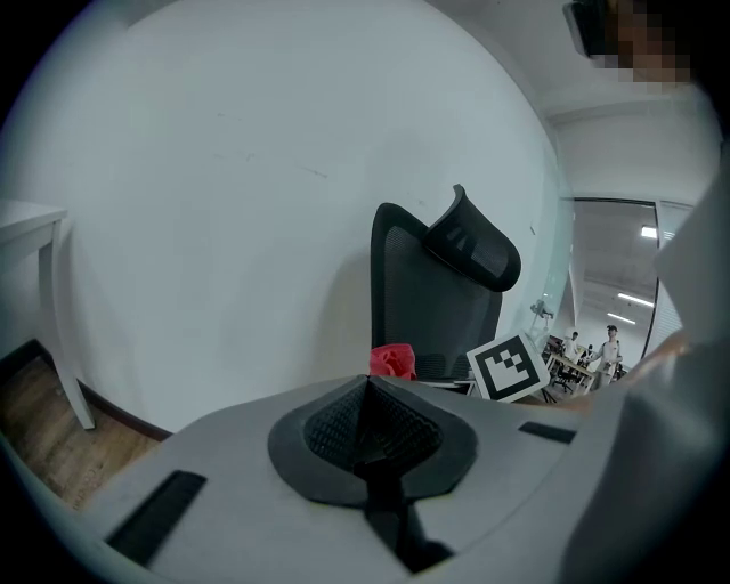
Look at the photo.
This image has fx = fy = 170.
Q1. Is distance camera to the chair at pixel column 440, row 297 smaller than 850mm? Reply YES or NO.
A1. YES

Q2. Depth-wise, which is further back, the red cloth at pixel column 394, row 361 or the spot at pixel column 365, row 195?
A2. the spot at pixel column 365, row 195

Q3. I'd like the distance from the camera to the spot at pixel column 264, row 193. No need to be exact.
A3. 293mm

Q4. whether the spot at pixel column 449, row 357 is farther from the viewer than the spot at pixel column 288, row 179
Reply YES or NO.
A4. YES

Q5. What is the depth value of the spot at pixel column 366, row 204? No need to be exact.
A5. 377mm

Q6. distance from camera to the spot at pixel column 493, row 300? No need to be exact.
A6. 500mm

